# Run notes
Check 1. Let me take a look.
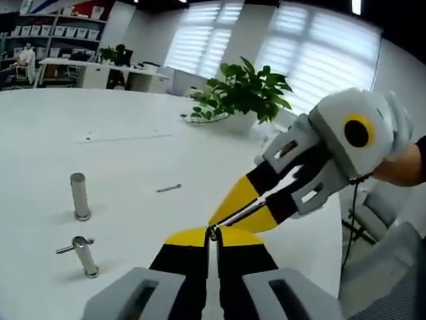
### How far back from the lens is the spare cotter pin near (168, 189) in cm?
32cm

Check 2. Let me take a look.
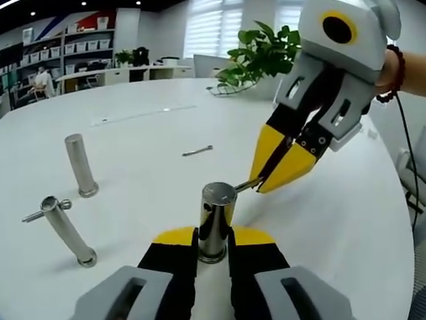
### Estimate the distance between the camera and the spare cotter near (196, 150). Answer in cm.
27cm

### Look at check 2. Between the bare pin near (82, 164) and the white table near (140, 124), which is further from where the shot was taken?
The white table

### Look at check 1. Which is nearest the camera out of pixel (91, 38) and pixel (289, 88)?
Pixel (289, 88)

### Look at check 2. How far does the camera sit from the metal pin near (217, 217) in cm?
10cm

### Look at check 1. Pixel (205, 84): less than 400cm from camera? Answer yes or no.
Yes

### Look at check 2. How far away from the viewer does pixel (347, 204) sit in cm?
18cm

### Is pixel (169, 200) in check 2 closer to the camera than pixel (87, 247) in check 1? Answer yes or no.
No

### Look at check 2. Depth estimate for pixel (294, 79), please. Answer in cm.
13cm

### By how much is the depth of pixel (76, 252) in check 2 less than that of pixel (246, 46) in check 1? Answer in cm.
243cm

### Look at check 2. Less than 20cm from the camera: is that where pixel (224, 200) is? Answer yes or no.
Yes

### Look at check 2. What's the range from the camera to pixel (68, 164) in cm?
19cm

